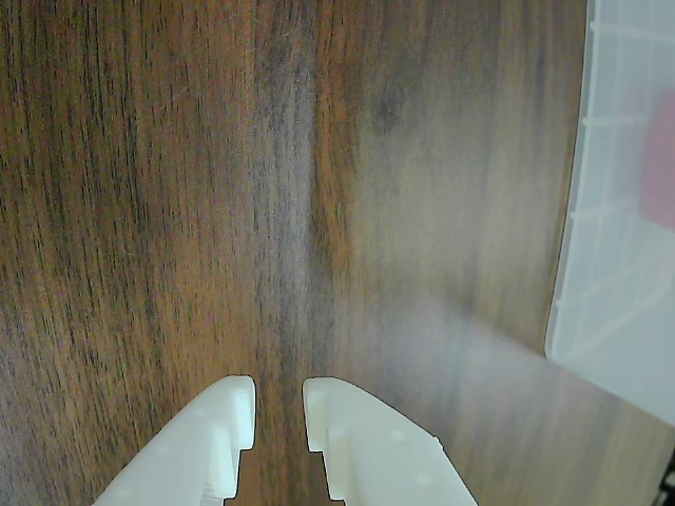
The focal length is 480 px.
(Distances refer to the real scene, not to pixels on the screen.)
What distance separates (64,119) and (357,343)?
11.5 cm

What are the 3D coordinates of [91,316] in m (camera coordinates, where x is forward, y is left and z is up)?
(0.098, 0.054, -0.018)

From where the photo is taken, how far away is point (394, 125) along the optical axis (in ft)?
0.436

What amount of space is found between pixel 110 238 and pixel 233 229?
0.031 meters

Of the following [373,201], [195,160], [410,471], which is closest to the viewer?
[410,471]

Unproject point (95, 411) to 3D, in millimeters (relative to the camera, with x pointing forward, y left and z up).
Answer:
(107, 60, -45)

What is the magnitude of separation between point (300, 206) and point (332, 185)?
11 mm

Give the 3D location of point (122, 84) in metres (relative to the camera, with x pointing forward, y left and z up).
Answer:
(0.085, 0.040, 0.030)

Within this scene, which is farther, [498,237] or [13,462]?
[498,237]

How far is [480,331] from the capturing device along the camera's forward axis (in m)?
0.201

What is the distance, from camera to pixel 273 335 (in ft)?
0.442

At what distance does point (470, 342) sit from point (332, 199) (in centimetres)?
10.8

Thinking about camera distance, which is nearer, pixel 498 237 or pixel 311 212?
pixel 311 212

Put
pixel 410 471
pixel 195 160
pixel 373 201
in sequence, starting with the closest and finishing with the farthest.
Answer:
pixel 410 471, pixel 195 160, pixel 373 201

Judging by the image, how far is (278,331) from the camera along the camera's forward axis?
0.136m

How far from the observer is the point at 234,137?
0.343 ft

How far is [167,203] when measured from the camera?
0.101m

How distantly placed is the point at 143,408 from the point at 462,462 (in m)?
0.178

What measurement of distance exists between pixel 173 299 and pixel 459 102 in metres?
0.104

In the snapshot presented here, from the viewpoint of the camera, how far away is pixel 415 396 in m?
0.189

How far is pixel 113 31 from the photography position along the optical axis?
0.259 ft

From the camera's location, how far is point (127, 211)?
96mm
